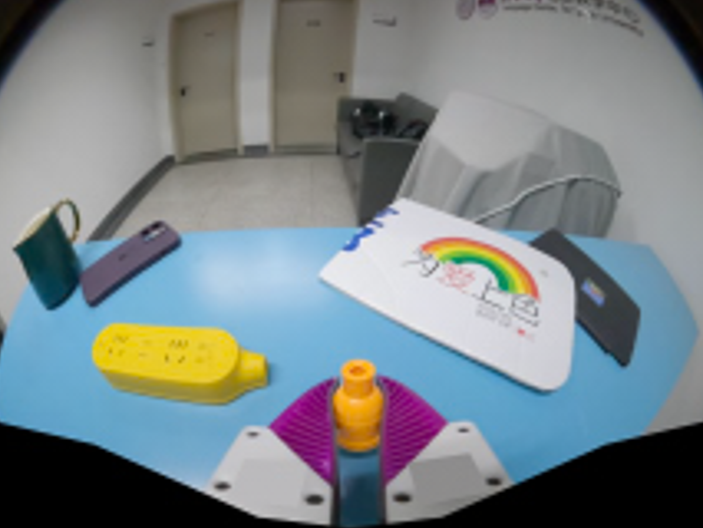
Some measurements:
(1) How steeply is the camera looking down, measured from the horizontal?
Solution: 39 degrees
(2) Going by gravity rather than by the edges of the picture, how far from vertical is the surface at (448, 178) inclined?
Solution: 5 degrees
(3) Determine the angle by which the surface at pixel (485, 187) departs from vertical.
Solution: 0 degrees
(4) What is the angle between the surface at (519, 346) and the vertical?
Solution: 86 degrees
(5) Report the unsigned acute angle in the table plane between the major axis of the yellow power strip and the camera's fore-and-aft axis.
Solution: 80 degrees
